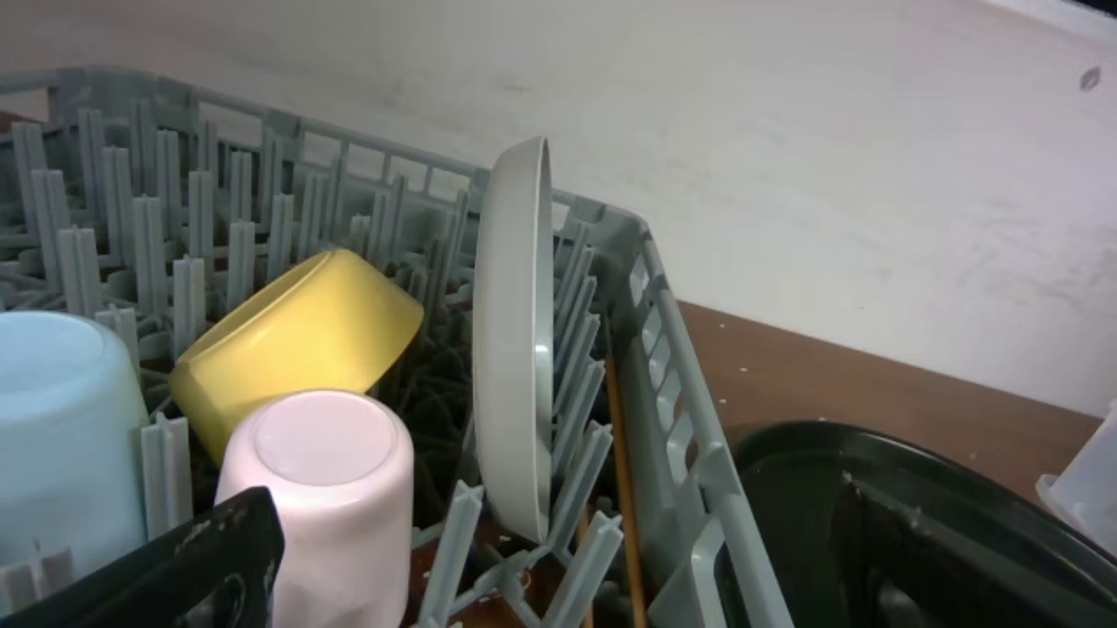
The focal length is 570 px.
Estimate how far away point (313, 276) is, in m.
0.247
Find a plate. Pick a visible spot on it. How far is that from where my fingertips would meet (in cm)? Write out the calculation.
Where the fingertips would meet: pixel (555, 515), depth ≈ 9.5 cm
Plate: pixel (515, 349), depth ≈ 19.7 cm
Ahead = object depth − fingertip depth = 19.7 − 9.5 = 10.2 cm
Right of the fingertips ≈ -1.5 cm
Down from the fingertips ≈ -2.2 cm
Straight-line distance = √(ahead² + right² + down²) = √(10.2² + (-1.5)² + (-2.2)²) = 10.5 cm
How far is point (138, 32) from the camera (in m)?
0.537
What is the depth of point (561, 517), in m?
0.281
